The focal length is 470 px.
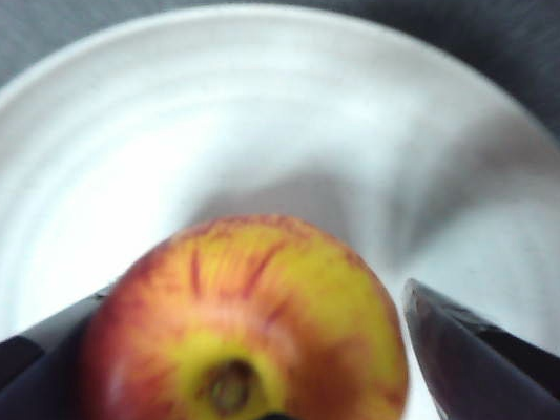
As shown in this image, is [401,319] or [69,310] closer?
[69,310]

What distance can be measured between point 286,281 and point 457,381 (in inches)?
1.96

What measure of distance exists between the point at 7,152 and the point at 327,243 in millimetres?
90

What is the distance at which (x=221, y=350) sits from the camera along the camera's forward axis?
0.085 metres

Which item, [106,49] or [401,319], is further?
[401,319]

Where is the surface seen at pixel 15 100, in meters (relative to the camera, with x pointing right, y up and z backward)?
(-0.067, 0.028, -0.118)

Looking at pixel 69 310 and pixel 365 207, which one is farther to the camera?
pixel 365 207

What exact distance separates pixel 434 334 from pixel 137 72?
98 millimetres

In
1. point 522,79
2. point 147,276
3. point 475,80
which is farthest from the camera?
point 522,79

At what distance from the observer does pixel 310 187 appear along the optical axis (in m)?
0.142

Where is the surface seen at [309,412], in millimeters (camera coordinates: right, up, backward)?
(5, -35, -82)

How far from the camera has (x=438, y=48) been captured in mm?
135

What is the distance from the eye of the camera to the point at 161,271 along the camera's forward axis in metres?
0.090

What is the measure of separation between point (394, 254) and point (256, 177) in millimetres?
47

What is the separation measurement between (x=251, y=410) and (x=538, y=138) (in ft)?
0.313

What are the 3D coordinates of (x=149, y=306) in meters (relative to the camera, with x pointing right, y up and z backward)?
(-0.024, -0.018, -0.086)

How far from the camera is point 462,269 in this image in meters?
0.137

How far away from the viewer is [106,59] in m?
0.116

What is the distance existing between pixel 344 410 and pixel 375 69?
0.077 metres

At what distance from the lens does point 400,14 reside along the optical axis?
0.439 feet

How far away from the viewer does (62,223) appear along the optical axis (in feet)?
0.462

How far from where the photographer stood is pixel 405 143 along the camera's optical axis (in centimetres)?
12.8

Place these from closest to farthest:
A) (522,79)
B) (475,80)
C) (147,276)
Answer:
(147,276) < (475,80) < (522,79)
